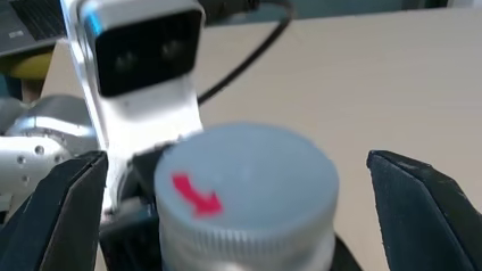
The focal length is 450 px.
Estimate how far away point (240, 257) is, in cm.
12.0
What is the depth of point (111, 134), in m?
0.211
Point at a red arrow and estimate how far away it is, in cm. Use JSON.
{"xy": [207, 204], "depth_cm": 12.6}
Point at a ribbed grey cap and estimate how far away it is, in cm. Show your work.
Pixel: (248, 191)
Opposite edges: (156, 191), (337, 191)
Span in the image = 337 - 156 = 181 px
Actual span ~ 5.2 cm
Depth = focal length * actual span / span in the image = 450 * 5.2 / 181 = 12.9 cm
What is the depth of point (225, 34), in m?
0.733
